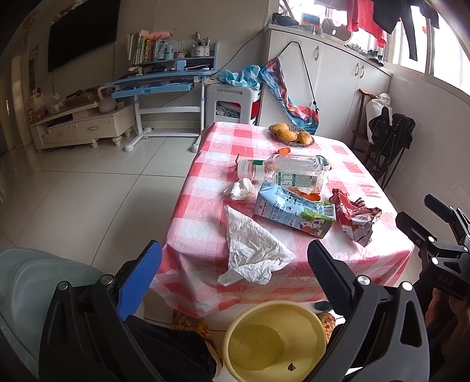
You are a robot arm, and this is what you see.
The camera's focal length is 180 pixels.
Operator: Estimate the camera's range to the blue milk carton. A rough figure will do.
Robot: 245 mm from the camera.
Operator: What's the length of the vector from the white cabinet seen at (338, 76) to the blue desk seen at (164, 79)? A rough figure will do.
Robot: 1277 mm or so.
Operator: Which object lies further away from the lens, the yellow bucket or the blue desk?
Robot: Looks like the blue desk.
Operator: Of the red-and-white checked table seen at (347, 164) and the red snack wrapper, which has the smaller depth?
Robot: It looks like the red snack wrapper is nearer.
Operator: Ignore everything else; how wide is the small tissue ball? A rough figure will do.
Robot: Just about 33 mm.
Operator: Say the depth of the white cabinet. A rough figure will do.
Robot: Somewhere near 1026 mm.
